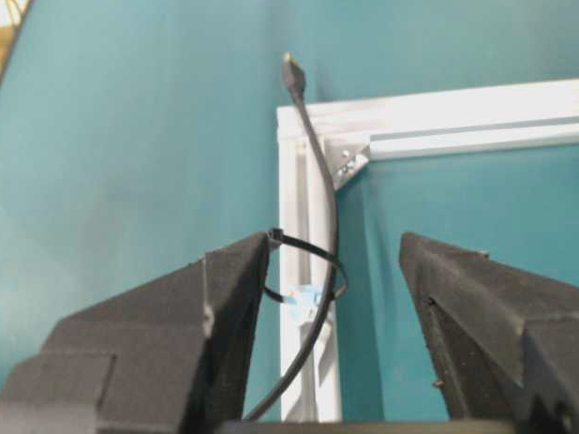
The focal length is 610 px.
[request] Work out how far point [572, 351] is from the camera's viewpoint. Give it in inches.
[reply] about 3.0 in
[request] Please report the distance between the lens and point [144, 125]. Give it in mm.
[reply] about 460 mm
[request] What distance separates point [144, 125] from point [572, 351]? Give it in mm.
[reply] about 418 mm
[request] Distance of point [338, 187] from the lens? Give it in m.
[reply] about 0.392 m
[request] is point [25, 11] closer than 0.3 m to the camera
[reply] no
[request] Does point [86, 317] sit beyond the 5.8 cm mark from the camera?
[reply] yes
